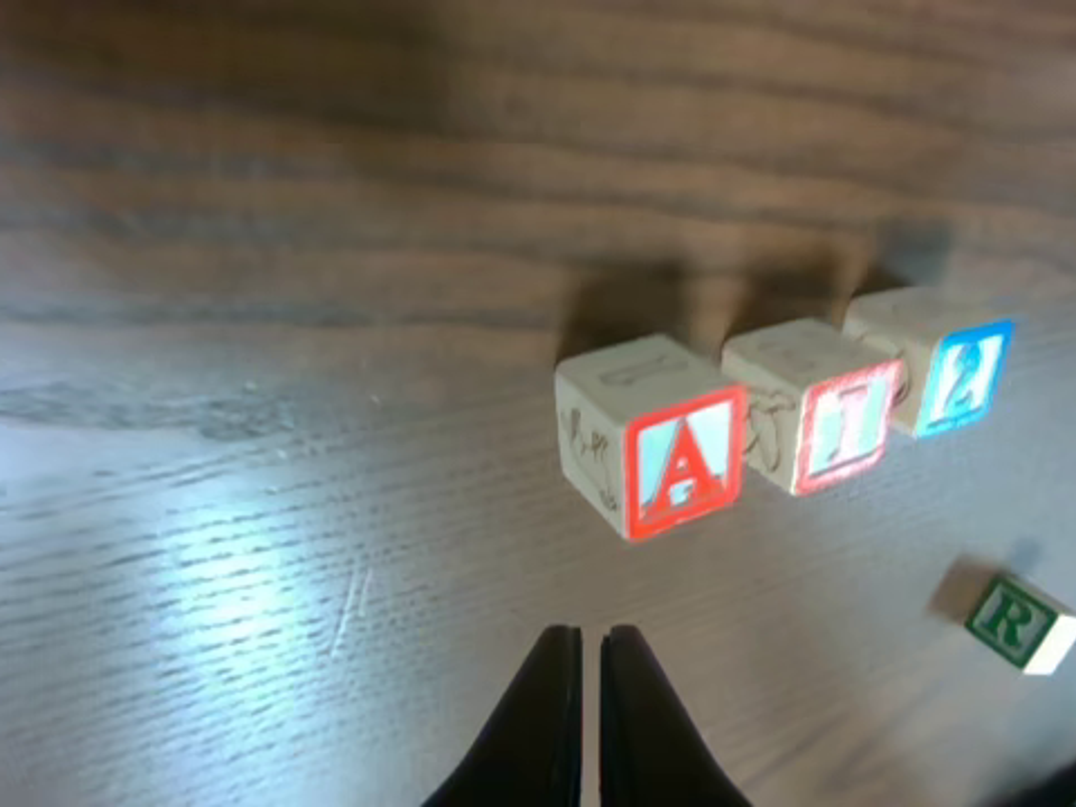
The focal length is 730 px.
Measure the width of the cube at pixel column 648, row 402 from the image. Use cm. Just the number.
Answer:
4
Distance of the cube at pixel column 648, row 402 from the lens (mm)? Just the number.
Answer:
143
